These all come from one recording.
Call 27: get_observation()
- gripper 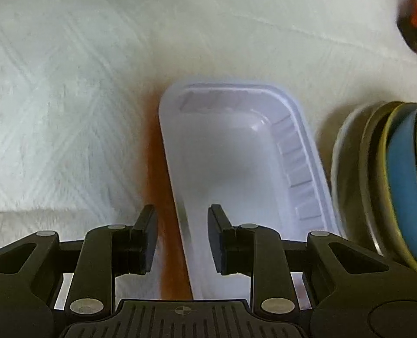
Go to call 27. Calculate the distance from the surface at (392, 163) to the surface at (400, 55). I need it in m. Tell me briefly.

About 0.28 meters, straight-line.

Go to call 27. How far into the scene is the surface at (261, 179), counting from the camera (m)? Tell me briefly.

Roughly 0.19 meters from the viewpoint.

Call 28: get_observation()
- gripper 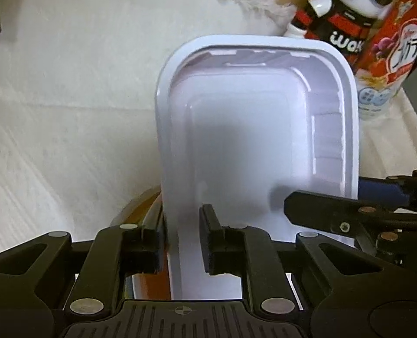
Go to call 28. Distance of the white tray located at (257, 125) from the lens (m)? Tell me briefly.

0.17 meters from the camera.

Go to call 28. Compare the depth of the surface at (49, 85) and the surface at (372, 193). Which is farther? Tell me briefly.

It would be the surface at (49, 85).

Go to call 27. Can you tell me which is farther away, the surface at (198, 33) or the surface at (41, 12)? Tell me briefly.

The surface at (198, 33), I'd say.

